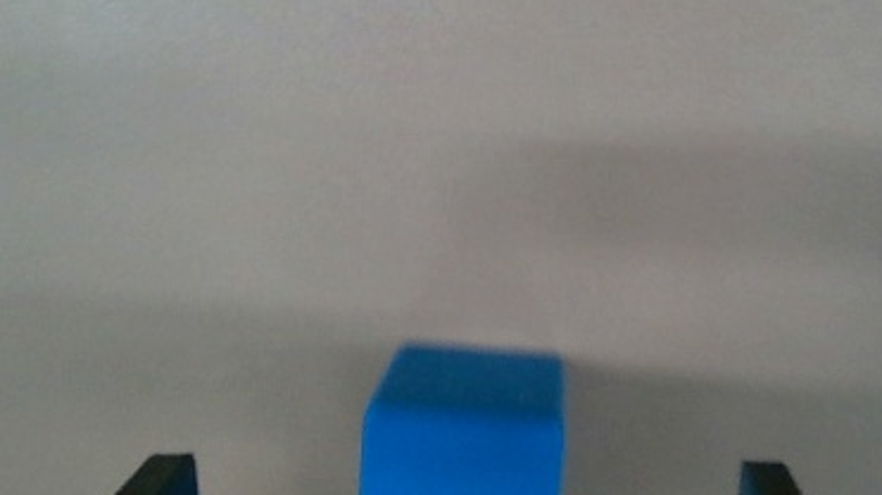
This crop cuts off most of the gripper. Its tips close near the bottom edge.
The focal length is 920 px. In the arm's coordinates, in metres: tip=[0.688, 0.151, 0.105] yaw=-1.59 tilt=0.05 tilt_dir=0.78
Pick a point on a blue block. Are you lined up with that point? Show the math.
Blue block: pixel (462, 477)
Going straight down, the gripper lands at: (509, 328)
Error right in the picture ≈ -0.010 m
Error up in the picture ≈ -0.023 m
Picture right, in the arm's axes = (cos(yaw), sin(yaw)) = (cos(-1.59), sin(-1.59)) = (-0.019, -1.000)
Picture up, in the arm's axes = (-sin(yaw), cos(yaw)) = (1.000, -0.019)
Move = error right · picture right + error up · picture up = -0.010 · (-0.019, -1.000) + (-0.023) · (1.000, -0.019) = (-0.023, 0.010) m
Goal = tip + move = (0.688, 0.151) + (-0.023, 0.010) = (0.665, 0.161) m
Distance to move = √((-0.023)² + 0.010²) = 0.025 m
Lined up (within 0.02 m)? 0.025 ≥ 0.02, so no
